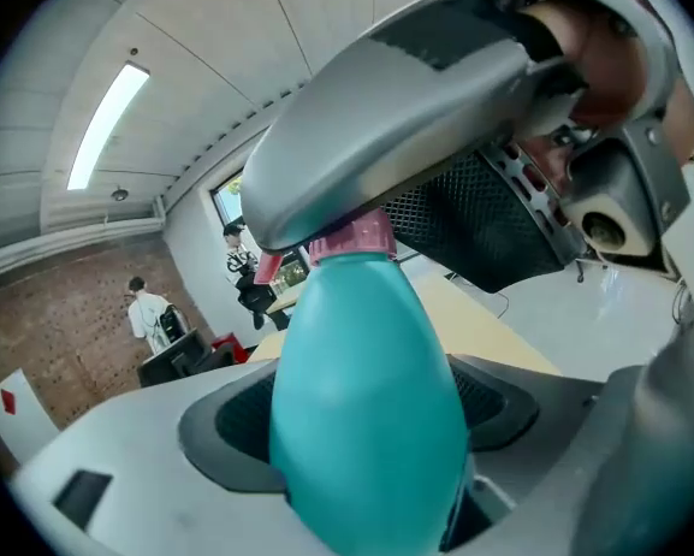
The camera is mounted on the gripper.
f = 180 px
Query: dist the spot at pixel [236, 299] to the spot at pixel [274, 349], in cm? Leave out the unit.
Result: 224.4
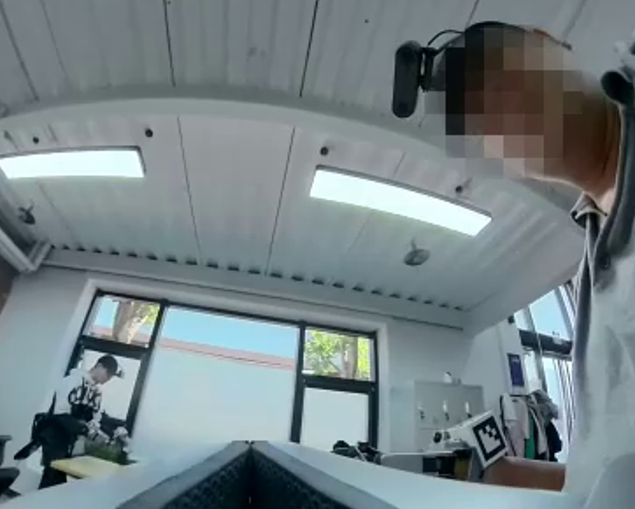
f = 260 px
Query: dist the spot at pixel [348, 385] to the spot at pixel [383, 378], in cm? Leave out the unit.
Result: 41.0
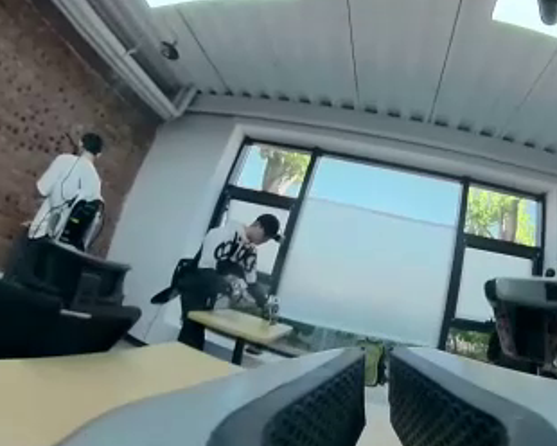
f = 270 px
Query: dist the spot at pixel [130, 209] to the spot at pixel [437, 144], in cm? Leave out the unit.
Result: 351.3
